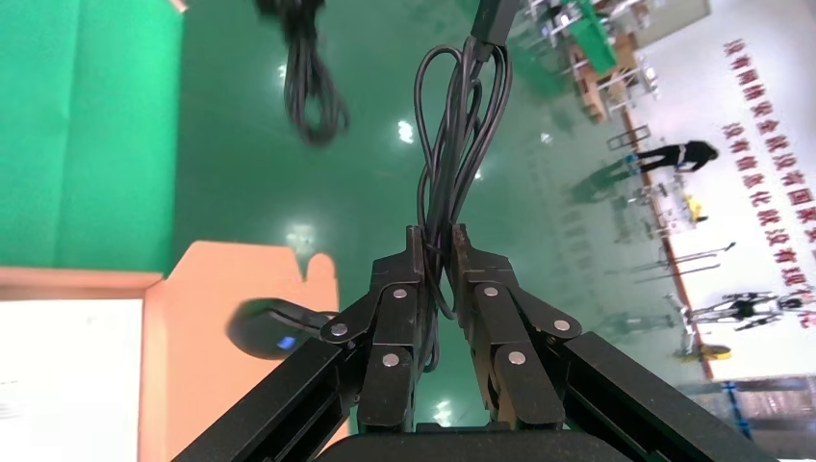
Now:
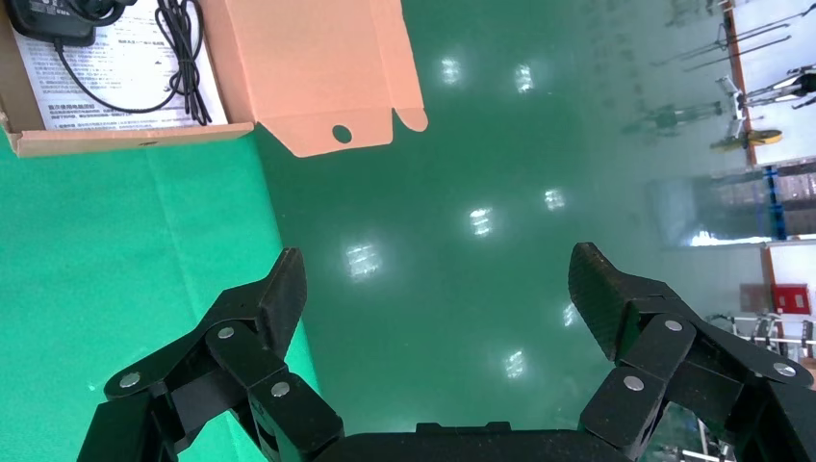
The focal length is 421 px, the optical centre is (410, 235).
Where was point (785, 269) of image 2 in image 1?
out of view
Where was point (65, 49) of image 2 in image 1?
out of view
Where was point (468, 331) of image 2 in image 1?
out of view
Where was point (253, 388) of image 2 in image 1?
on the gripper
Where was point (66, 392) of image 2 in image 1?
out of view
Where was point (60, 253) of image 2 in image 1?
out of view
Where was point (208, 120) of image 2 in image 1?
out of view
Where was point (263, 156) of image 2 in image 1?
out of view
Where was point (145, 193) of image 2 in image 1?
out of view
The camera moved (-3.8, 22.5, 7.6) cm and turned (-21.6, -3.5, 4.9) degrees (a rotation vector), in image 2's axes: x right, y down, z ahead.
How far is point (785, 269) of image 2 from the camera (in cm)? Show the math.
In image 1: out of view, so can't triangulate
Depth ≈ 333.1 cm
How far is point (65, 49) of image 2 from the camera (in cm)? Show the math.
In image 1: out of view, so can't triangulate
Depth ≈ 35.2 cm
